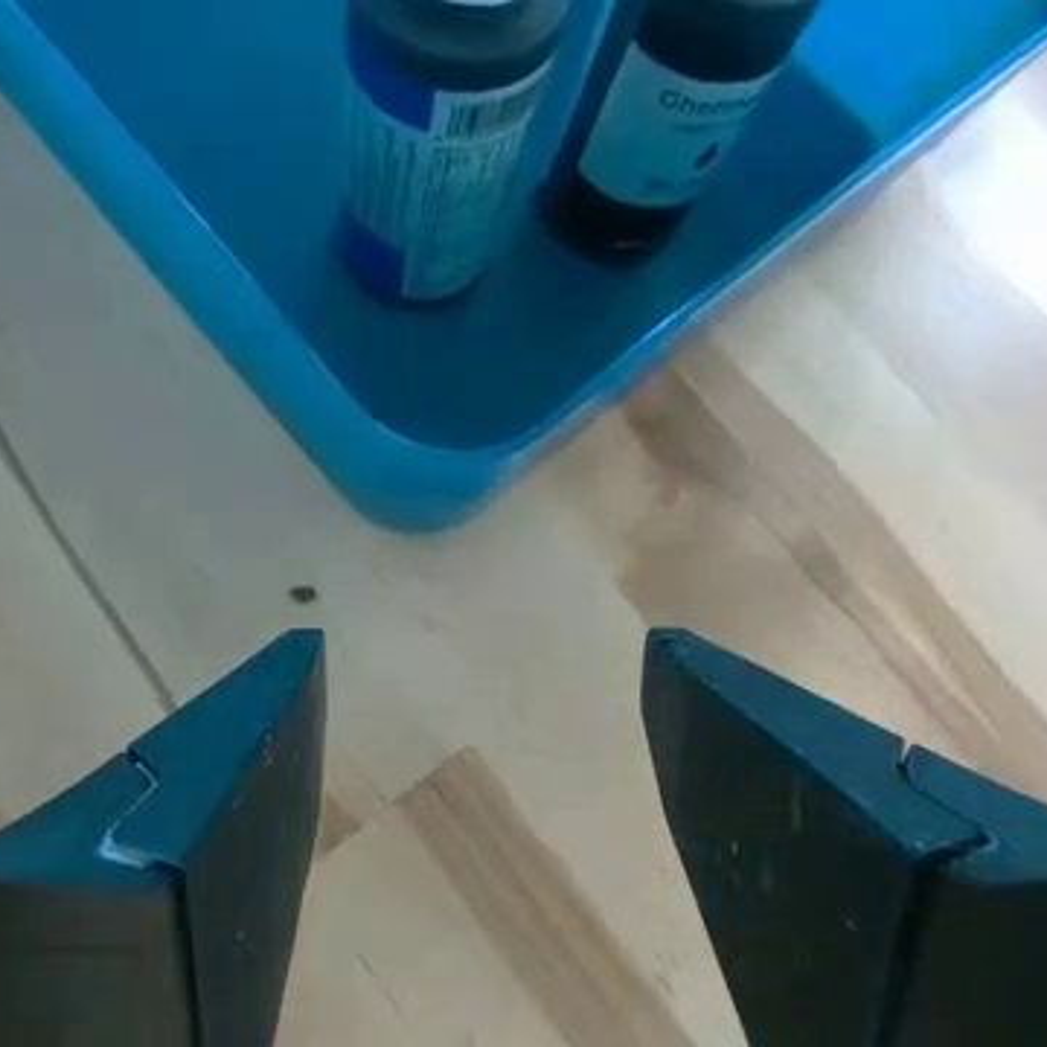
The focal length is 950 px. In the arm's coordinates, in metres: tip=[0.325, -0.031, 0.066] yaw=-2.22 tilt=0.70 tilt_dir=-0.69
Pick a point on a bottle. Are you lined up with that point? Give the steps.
Bottle: at (673, 85)
Going straight down, the gripper lands at: (459, 753)
Gap right in the image ≈ 0.035 m
Gap up in the image ≈ 0.109 m
Image right, in the arm's axes = (cos(yaw), sin(yaw)) = (cos(-2.22), sin(-2.22)) = (-0.605, -0.797)
Image up, in the arm's axes = (-sin(yaw), cos(yaw)) = (0.797, -0.605)
Move = gap right × image right + gap up × image up = 0.035 × (-0.605, -0.797) + 0.109 × (0.797, -0.605) = (0.066, -0.094) m
New position = tip + move = (0.325, -0.031) + (0.066, -0.094) = (0.391, -0.125) m
Length of the move = √(0.066² + (-0.094)²) = 0.115 m
Lined up (within 0.02 m)? 0.115 ≥ 0.02, so no
